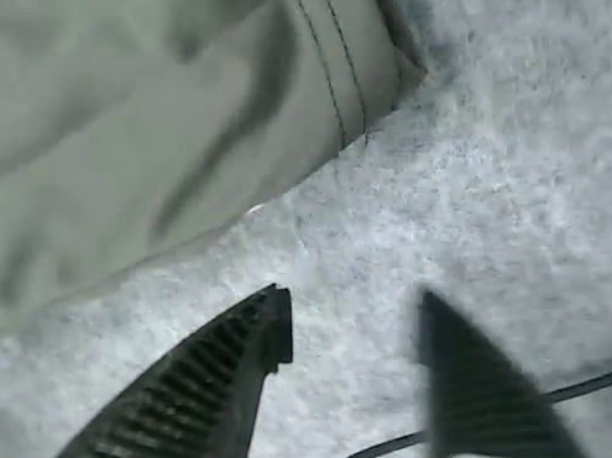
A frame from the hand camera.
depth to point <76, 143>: 0.180 m
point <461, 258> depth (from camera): 0.168 m
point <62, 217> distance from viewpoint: 0.187 m
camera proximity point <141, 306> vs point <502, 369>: point <502, 369>
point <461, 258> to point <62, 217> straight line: 0.129 m
